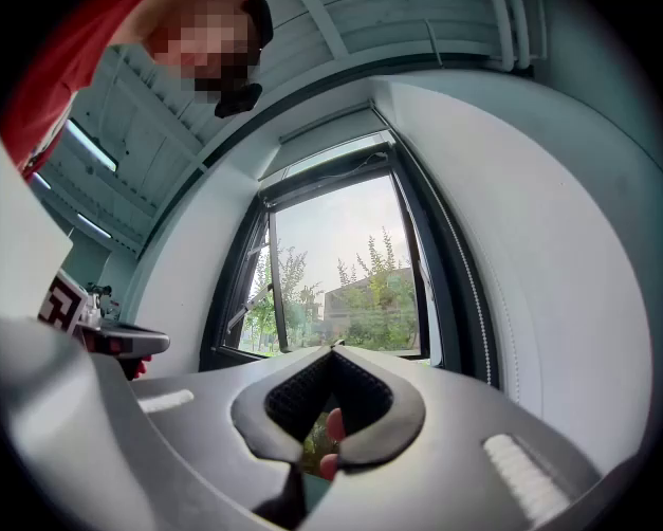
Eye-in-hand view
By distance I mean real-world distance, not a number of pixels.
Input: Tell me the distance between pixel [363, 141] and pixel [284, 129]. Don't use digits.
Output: Eight hundred fifty-four millimetres.
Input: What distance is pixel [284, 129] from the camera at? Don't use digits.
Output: One thousand forty-four millimetres.
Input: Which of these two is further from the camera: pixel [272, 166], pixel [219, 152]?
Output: Pixel [219, 152].
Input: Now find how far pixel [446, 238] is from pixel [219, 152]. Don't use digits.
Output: Two thousand one hundred fifty-two millimetres.
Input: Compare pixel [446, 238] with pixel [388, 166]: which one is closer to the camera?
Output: Pixel [446, 238].
